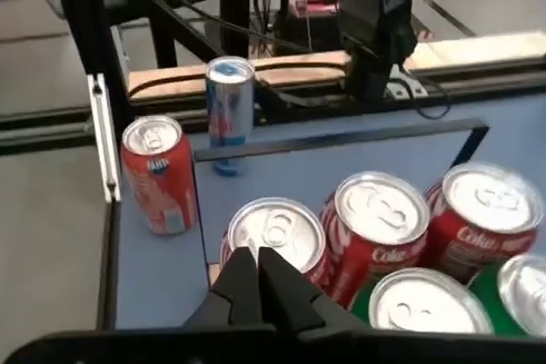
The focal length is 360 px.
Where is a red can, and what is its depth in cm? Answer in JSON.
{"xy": [156, 154], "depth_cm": 31.7}
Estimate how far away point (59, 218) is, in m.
1.42
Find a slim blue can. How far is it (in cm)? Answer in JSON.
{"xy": [230, 70], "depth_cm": 37.1}
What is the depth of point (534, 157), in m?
0.46
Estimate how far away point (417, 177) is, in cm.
44.5
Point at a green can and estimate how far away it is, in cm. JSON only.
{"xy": [524, 289], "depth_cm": 17.4}
